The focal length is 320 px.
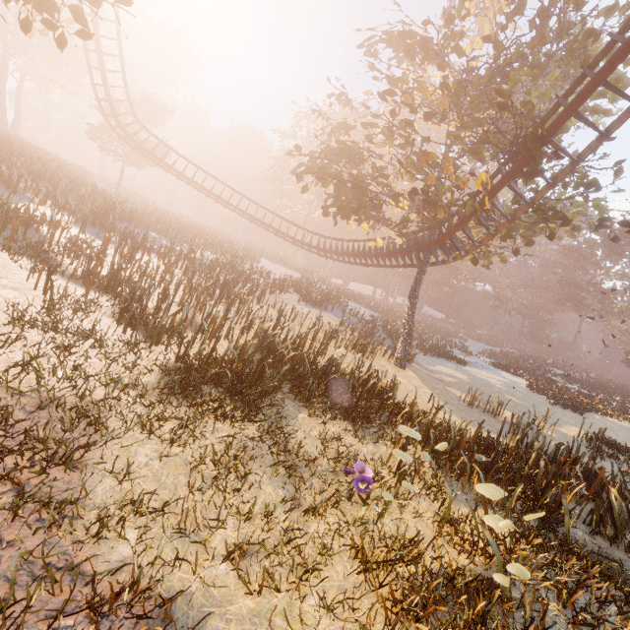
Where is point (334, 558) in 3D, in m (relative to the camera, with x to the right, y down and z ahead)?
(0.30, 3.79, 4.89)

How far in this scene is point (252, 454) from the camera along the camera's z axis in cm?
637

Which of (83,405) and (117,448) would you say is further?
(83,405)

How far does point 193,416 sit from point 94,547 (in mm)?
2788

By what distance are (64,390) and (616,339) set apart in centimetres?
8699

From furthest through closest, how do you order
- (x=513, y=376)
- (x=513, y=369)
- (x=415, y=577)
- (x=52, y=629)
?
(x=513, y=369) > (x=513, y=376) > (x=415, y=577) > (x=52, y=629)

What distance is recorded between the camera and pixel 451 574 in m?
5.14

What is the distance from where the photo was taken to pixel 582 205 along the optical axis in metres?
15.4

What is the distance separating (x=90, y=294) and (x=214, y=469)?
7.21m

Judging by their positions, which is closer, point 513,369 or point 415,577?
point 415,577

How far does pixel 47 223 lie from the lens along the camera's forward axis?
12719mm

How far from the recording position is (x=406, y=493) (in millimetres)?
7055

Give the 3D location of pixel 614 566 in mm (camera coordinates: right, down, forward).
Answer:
(6304, 5290, 6625)

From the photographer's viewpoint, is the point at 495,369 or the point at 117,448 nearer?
the point at 117,448

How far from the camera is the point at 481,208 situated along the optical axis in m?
13.4

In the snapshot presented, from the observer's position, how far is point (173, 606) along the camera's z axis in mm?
3430

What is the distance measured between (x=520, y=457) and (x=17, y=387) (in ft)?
44.7

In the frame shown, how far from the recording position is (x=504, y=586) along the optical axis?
481 cm

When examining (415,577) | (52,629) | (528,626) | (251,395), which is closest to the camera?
(52,629)

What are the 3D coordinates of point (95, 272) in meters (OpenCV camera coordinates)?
(-6.20, -1.21, 8.91)

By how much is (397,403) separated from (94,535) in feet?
33.8

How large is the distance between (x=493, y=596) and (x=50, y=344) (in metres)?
9.21

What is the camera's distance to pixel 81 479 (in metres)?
3.80
